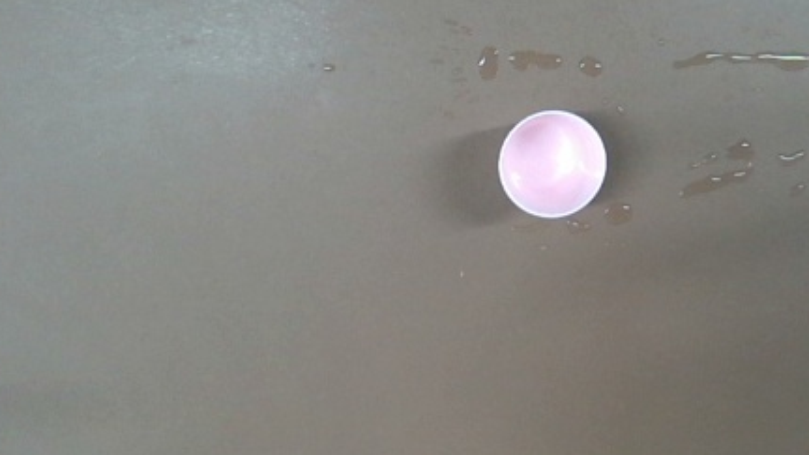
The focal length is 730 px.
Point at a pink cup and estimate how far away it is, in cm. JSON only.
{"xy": [553, 154], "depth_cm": 58.0}
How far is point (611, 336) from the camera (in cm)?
65.1
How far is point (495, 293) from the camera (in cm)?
63.6
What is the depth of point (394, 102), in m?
0.588
